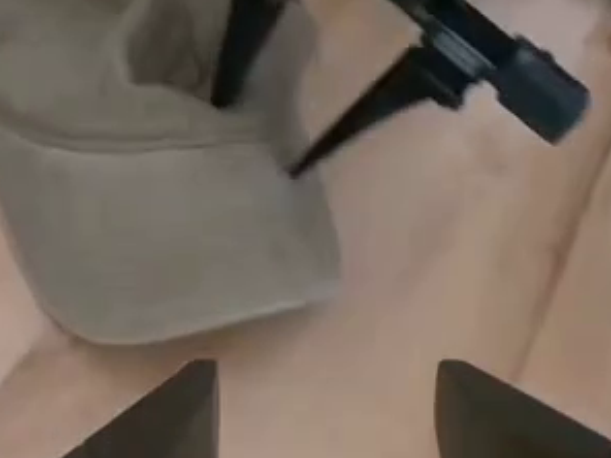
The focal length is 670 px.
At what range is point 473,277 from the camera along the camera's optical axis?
342 mm

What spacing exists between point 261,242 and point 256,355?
55 millimetres

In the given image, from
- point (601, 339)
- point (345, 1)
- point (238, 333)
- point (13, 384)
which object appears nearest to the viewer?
point (13, 384)

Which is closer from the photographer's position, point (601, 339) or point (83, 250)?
point (83, 250)

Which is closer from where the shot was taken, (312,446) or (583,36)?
(312,446)

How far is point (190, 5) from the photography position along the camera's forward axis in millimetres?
292

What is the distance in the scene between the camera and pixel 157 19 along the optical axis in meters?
0.279

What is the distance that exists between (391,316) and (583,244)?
135mm

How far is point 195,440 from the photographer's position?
3.10 inches

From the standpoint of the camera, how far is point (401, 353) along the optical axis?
0.307 meters

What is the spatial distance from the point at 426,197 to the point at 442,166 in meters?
0.026

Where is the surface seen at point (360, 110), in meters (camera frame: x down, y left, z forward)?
(-0.046, -0.021, 0.266)

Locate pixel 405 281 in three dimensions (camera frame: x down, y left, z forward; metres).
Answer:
(0.026, -0.048, 0.328)

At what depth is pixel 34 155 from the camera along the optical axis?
265 millimetres

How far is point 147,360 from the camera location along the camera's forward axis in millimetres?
266

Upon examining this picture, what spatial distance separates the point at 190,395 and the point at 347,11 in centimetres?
35.7

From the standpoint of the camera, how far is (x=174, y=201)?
25.8 cm

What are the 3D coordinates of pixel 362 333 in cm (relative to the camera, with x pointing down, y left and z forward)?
(4.8, -2.6, 30.5)

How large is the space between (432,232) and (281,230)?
0.112 metres

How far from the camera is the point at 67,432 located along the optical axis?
0.243 metres

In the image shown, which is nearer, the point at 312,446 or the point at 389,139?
the point at 312,446

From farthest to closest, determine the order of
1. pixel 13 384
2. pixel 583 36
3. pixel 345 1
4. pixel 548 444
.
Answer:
pixel 583 36 → pixel 345 1 → pixel 13 384 → pixel 548 444

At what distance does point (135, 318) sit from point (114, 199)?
0.155ft
